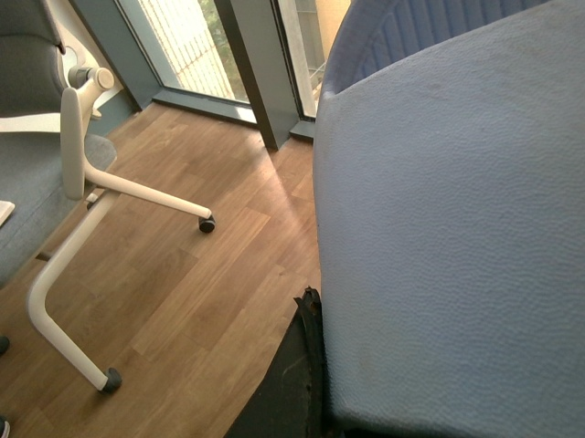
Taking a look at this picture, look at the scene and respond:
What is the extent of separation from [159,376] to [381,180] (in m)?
0.920

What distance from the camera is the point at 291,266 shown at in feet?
3.151

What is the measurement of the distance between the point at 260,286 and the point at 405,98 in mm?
896

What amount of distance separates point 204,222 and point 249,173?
0.859 ft

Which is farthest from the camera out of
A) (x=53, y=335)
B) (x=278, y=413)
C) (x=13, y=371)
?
(x=13, y=371)

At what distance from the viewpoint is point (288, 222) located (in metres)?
1.068

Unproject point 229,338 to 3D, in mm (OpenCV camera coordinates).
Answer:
(-147, 273, 864)

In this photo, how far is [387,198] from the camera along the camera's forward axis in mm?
68

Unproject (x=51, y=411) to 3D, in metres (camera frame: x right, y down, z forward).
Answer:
(-0.574, 0.448, 0.864)

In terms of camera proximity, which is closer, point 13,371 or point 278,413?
point 278,413

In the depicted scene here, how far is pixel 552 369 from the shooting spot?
64 mm

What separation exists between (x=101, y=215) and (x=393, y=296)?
82.7 cm

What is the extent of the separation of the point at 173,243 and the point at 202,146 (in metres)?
0.467

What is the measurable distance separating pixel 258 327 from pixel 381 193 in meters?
0.843

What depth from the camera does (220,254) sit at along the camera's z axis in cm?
103.7

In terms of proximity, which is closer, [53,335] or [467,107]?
[467,107]

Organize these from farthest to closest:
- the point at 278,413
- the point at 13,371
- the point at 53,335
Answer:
the point at 13,371 → the point at 53,335 → the point at 278,413

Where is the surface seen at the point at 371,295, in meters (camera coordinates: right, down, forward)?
(0.015, 0.013, 0.069)

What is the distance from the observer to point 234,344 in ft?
2.798

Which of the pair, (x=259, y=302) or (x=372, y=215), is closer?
(x=372, y=215)

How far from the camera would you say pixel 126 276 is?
105.6 centimetres

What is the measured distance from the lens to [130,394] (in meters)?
0.839

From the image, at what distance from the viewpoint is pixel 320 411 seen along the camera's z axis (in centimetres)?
6.3
